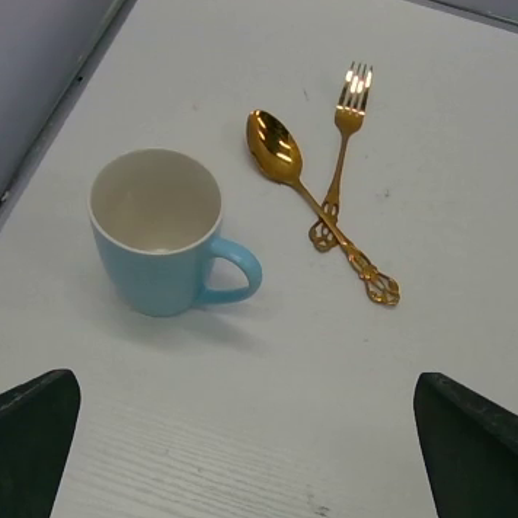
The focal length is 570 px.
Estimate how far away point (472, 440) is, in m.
0.109
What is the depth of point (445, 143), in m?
0.529
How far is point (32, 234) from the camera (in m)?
0.435
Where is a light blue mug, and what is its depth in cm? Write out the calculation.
Position in the image: (154, 200)
Endpoints: (124, 156), (202, 304)
Span in pixels = √((202 - 124)² + (304 - 156)²) = 167 px
Actual span ≈ 11.2 cm
Depth = focal length × actual span / span in pixels = 570 × 11.2 / 167 = 38.2 cm
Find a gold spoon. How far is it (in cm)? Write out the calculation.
Position in the image: (275, 152)
Endpoints: (248, 115), (383, 303)
Span in pixels = √((383 - 248)² + (303 - 115)²) = 231 px
Actual span ≈ 19.4 cm
Depth = focal length × actual span / span in pixels = 570 × 19.4 / 231 = 47.9 cm
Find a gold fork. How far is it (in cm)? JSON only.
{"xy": [352, 101], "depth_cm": 53.3}
